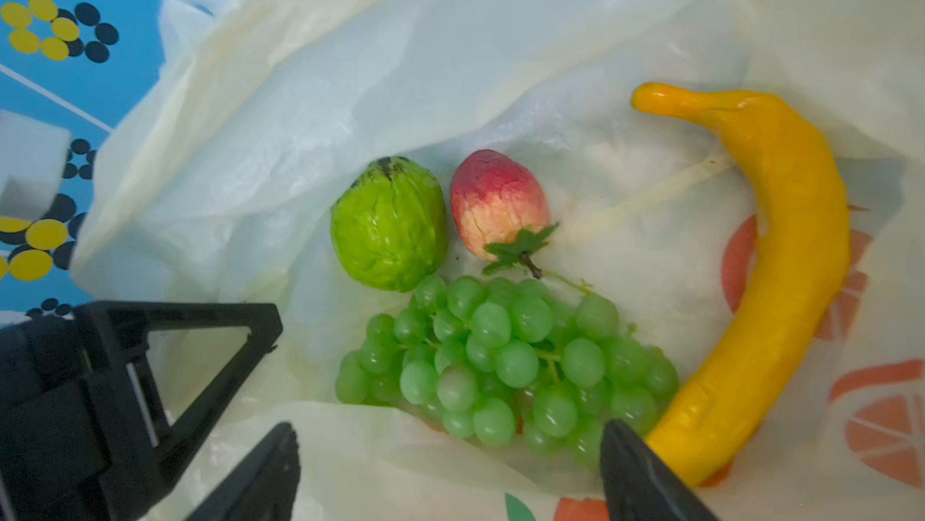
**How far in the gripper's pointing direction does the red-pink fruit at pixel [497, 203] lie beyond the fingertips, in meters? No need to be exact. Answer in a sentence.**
Projected onto the approach axis, the distance from the fingertips to the red-pink fruit at pixel [497, 203] comes to 0.12 meters.

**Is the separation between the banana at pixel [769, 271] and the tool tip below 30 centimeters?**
yes

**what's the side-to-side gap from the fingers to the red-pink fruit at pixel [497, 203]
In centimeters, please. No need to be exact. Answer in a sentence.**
The side-to-side move that centers the gripper on the red-pink fruit at pixel [497, 203] is 3 centimeters right.

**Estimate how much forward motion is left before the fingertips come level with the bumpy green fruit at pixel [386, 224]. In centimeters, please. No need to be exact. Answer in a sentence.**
The bumpy green fruit at pixel [386, 224] lies ahead of the gripper tips, along the gripper axis, by 12 centimeters.

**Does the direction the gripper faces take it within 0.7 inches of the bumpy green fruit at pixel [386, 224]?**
no

